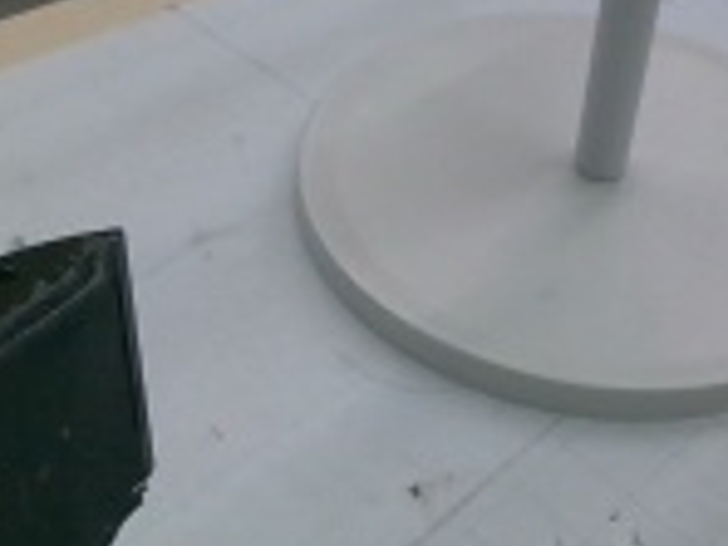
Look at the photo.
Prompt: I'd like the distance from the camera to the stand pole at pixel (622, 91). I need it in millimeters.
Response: approximately 333 mm

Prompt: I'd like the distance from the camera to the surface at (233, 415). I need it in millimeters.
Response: approximately 300 mm

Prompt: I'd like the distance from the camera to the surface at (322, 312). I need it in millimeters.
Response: approximately 329 mm

